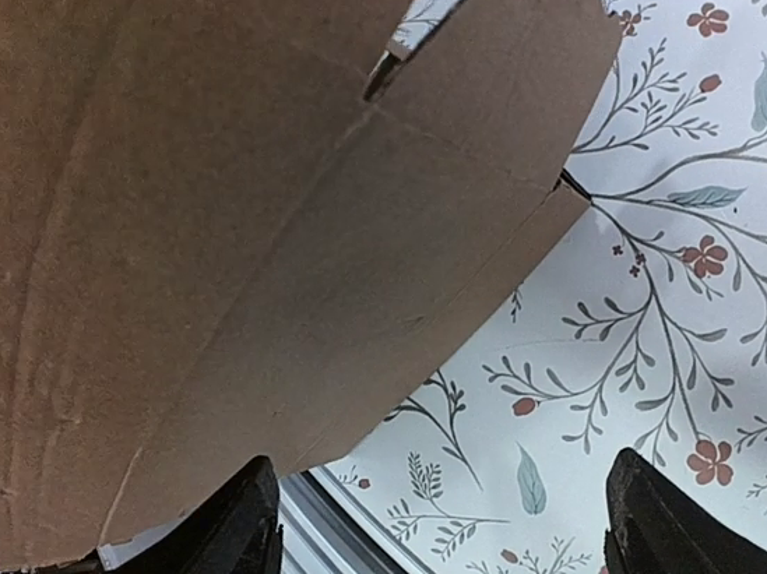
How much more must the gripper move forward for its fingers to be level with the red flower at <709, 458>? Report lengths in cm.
2.8 centimetres

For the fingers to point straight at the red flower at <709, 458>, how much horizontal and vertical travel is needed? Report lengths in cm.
right: 9.5 centimetres and down: 4.1 centimetres

